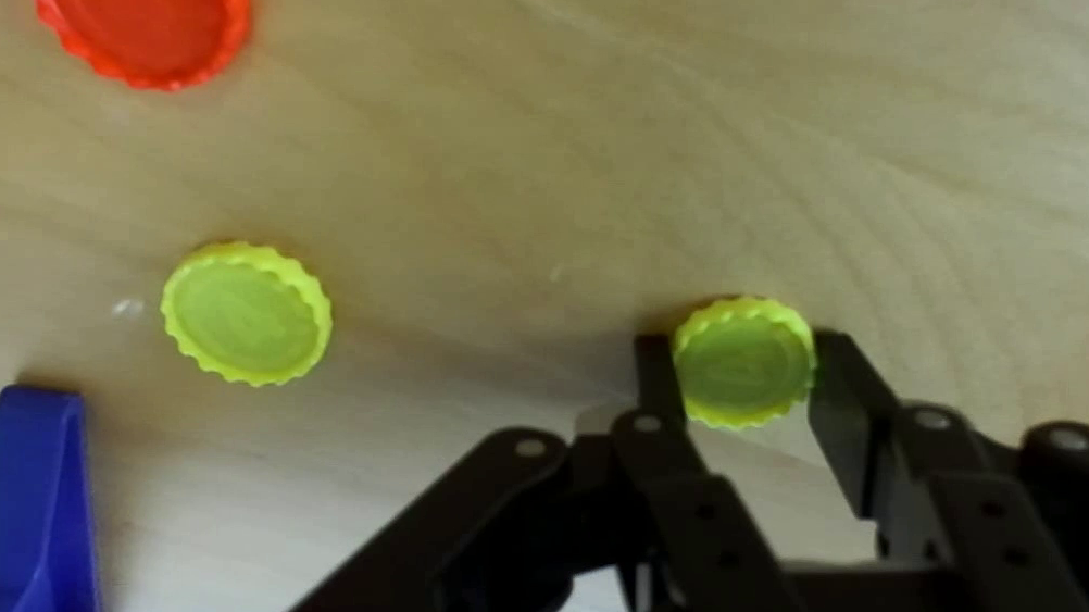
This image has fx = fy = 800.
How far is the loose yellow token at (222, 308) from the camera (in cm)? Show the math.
Real size: about 3.3 cm
Opposite edges: (161, 297), (331, 330)
Size in the image = sqrt((331 - 161)^2 + (330 - 297)^2) = 173 px
Depth = focal length * real size / size in the image = 800 * 3.3 / 173 = 15.3 cm
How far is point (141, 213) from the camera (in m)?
0.152
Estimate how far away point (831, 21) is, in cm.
13.4
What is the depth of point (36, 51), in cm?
13.5
